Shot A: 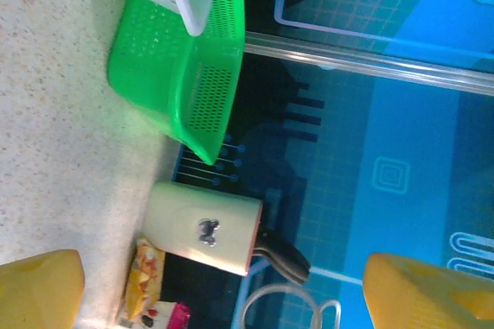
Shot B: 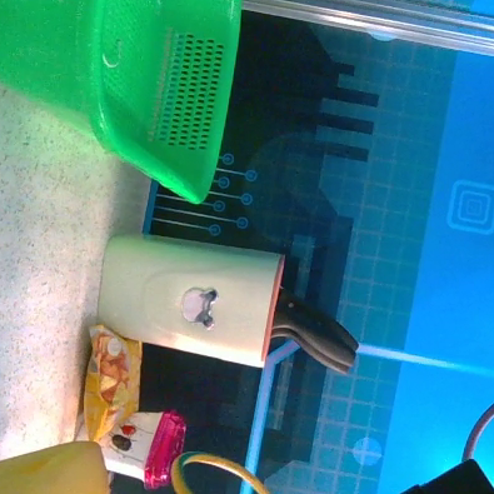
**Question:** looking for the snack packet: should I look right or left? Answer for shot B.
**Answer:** Left.

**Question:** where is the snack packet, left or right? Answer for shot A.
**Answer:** Left.

